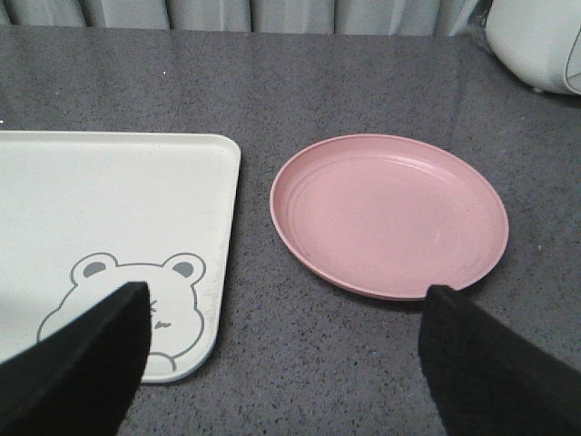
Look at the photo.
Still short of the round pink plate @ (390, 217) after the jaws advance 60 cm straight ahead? nope
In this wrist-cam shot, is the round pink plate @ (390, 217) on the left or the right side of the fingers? Hmm, right.
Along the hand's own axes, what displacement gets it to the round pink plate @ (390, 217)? Shift 9.4 cm to the right, 8.5 cm down and 27.2 cm forward.
